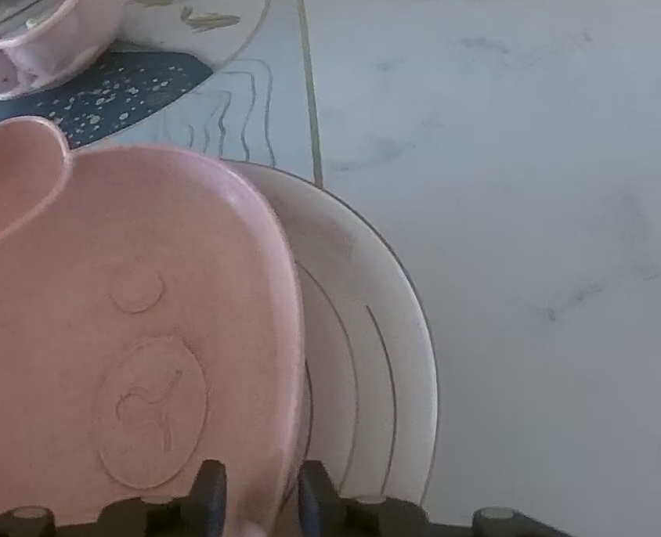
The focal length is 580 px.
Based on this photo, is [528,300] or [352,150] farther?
[352,150]

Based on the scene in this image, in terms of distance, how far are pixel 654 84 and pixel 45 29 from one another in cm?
32.5

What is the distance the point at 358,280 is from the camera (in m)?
0.18

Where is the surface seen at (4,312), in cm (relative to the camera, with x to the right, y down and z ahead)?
(-11.9, 1.4, 18.9)

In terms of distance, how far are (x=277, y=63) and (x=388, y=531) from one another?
279 mm

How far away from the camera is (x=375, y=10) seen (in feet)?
1.08

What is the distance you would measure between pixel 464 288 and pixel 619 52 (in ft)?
0.61

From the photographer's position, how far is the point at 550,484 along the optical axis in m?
0.18

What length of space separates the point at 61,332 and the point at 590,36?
313mm

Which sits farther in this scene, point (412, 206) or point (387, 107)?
point (387, 107)

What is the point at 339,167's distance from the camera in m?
0.26

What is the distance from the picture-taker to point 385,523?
0.282ft

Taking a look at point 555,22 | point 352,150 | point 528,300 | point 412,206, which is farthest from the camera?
point 555,22

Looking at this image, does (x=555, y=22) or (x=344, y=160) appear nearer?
(x=344, y=160)

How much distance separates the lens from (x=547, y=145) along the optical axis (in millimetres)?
255

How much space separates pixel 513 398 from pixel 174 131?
8.34 inches

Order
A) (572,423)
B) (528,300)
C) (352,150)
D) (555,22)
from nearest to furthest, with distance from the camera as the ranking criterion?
(572,423) < (528,300) < (352,150) < (555,22)

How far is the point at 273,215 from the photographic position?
0.575ft

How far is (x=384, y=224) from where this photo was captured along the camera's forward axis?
242 mm

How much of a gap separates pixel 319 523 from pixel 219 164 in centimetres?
12.4

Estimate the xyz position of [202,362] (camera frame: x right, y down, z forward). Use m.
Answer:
(-0.040, 0.029, 0.176)

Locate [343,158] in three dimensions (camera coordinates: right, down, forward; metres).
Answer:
(0.006, -0.051, 0.265)

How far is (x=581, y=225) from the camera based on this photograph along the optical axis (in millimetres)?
229
